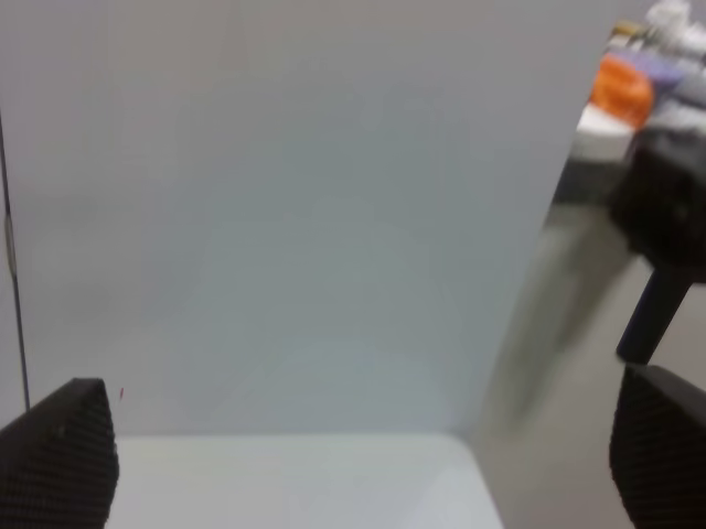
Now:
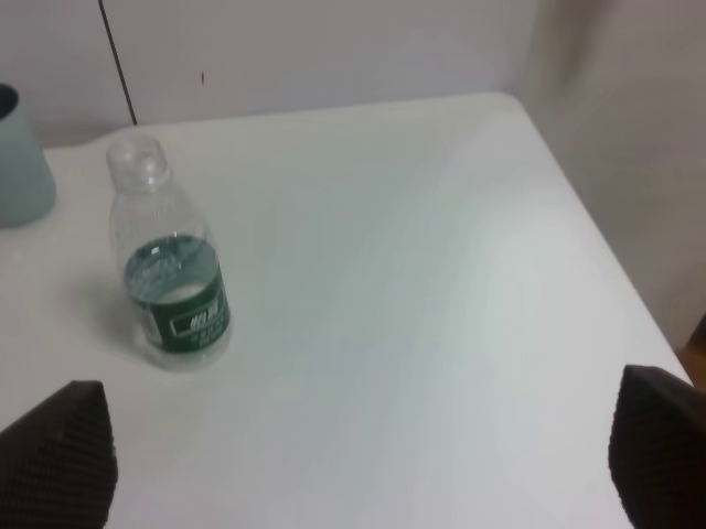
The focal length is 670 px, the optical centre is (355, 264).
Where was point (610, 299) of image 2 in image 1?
out of view
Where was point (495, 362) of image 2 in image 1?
out of view
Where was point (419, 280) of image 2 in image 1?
out of view
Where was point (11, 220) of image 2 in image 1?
out of view
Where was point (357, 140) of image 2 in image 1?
[280, 497]
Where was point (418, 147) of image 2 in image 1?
[351, 514]
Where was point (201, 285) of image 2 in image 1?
out of view
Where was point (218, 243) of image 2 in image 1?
out of view
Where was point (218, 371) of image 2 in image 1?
out of view
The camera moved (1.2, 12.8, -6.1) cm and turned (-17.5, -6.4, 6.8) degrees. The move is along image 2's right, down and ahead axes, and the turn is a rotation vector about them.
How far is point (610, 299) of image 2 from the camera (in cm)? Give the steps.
Match in image 1: out of view, so can't triangulate
Estimated depth: about 47.4 cm
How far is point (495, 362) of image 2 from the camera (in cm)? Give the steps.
Match in image 1: out of view, so can't triangulate
Estimated depth: about 42.6 cm
